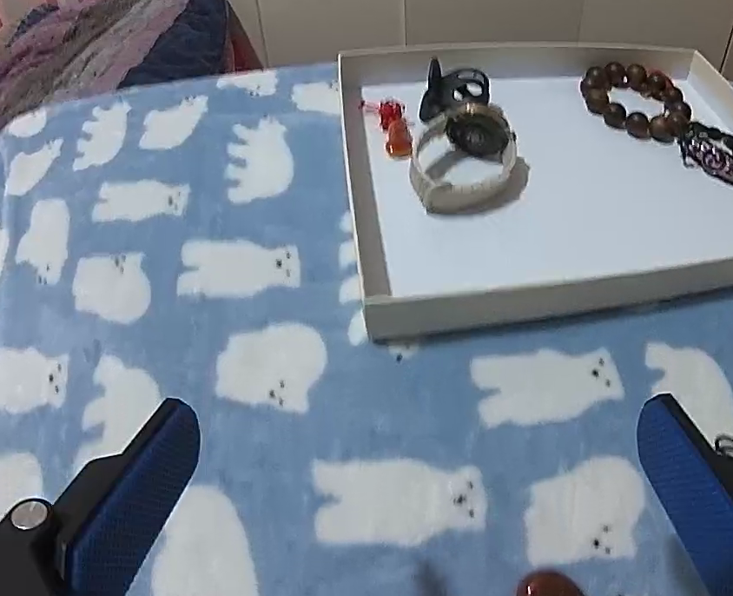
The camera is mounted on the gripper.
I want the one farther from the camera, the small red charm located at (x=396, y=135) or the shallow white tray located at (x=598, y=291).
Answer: The small red charm
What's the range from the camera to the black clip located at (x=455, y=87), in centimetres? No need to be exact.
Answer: 35 centimeters
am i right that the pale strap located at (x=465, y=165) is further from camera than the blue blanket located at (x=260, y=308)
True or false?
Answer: True
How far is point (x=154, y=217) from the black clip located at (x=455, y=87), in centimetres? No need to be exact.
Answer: 23 centimeters
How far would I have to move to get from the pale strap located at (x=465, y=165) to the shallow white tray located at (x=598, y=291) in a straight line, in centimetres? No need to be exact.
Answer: 14 centimeters
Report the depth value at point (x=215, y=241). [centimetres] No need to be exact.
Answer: 32 centimeters
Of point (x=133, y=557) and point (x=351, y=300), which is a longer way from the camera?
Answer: Point (x=351, y=300)
